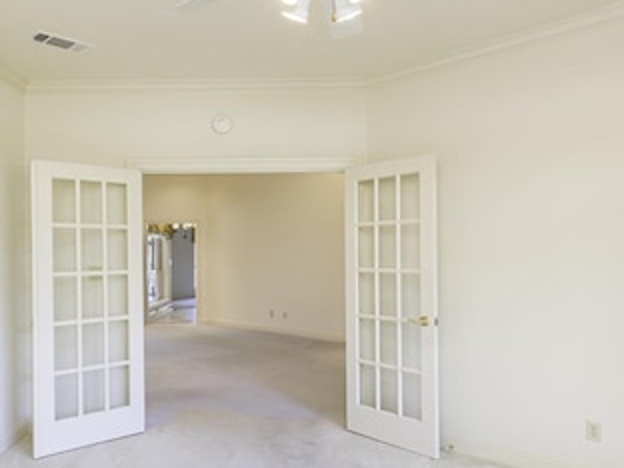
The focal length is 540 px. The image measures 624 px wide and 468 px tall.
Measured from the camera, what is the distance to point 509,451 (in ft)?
11.0

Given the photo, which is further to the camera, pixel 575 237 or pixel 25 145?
pixel 25 145

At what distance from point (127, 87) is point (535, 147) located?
9.13 feet

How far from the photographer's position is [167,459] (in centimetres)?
335

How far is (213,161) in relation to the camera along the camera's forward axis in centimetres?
395

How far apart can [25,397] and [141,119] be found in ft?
7.21

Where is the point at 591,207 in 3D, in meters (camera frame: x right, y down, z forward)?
(1.52, -0.14, 3.11)

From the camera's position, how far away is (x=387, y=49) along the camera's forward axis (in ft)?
11.3

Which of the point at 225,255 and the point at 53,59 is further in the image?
the point at 225,255

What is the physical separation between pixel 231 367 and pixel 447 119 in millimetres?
3846

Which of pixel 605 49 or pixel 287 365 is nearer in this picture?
pixel 605 49

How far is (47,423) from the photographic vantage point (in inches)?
132

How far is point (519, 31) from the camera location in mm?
3271

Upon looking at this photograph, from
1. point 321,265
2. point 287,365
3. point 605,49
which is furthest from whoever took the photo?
point 321,265

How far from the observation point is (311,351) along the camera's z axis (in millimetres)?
7124

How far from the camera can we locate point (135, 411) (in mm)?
3830

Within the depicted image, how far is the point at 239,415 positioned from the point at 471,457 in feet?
6.03

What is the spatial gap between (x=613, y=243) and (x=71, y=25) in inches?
125

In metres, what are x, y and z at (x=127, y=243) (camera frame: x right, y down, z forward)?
(-1.38, 0.07, 3.90)

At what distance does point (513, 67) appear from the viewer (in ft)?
11.2

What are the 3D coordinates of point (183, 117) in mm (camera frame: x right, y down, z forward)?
(-967, -857, 3969)

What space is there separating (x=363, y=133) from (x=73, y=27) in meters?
2.07

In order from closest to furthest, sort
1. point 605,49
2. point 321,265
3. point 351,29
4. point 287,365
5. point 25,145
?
point 351,29 < point 605,49 < point 25,145 < point 287,365 < point 321,265
